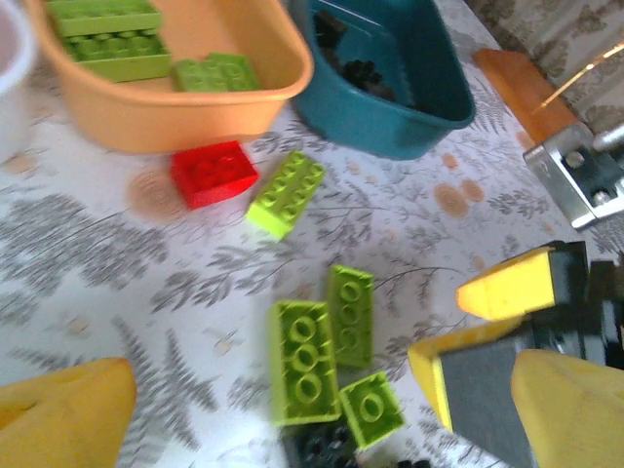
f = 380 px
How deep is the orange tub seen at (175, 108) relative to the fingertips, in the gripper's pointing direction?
Moving straight along its axis, the tool tip reaches the level of the orange tub seen at (175, 108) after 14.9 cm.
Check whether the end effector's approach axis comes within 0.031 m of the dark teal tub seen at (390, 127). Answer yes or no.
No.
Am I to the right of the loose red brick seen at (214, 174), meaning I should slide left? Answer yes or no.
Yes.
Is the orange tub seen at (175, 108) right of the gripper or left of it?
In this image, the orange tub seen at (175, 108) sits on the gripper's left.
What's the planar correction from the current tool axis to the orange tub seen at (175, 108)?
To center the orange tub seen at (175, 108) on the tool axis, the gripper moves 8.0 cm left and 4.3 cm up.
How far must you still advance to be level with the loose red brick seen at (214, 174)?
The approach depth from the fingertips to the loose red brick seen at (214, 174) is about 16.6 cm.
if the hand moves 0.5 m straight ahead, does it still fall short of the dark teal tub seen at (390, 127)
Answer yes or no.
No.
